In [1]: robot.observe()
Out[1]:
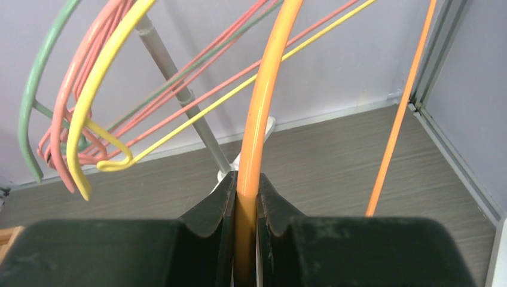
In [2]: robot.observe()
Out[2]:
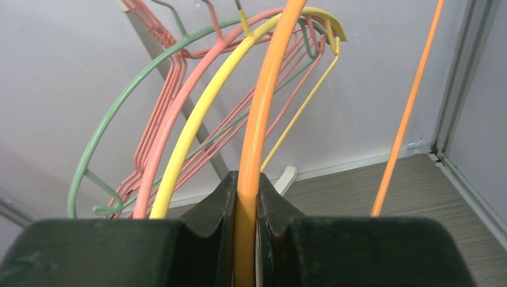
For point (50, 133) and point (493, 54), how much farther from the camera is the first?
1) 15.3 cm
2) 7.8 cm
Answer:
1
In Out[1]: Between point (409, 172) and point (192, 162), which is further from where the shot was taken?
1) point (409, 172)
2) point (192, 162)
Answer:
2
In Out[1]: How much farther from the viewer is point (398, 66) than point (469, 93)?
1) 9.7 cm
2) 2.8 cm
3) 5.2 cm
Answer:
1
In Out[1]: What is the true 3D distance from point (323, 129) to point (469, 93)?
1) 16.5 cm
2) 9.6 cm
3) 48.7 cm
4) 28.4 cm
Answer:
4
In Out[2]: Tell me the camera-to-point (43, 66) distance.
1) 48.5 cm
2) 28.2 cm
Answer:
1
